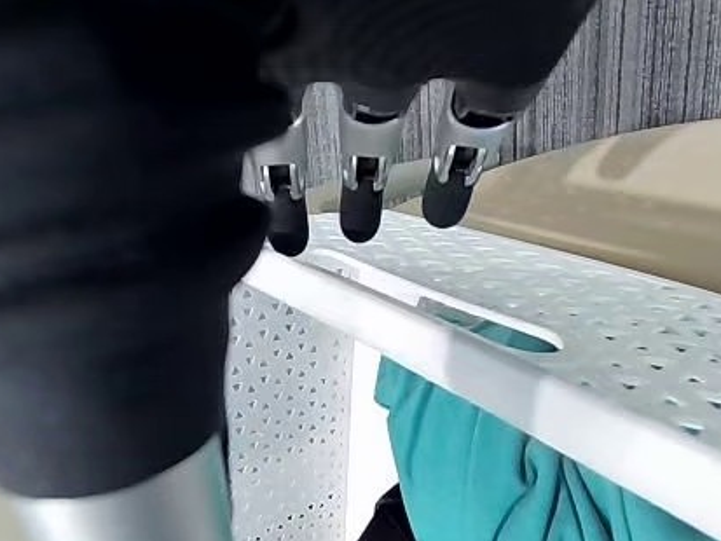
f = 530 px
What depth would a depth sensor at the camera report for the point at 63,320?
It's roughly 50 millimetres from the lens.
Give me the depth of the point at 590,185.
291 millimetres, roughly.
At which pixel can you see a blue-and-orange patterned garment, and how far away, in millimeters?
There isn't a blue-and-orange patterned garment in this view.
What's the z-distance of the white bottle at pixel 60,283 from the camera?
There isn't a white bottle in this view.
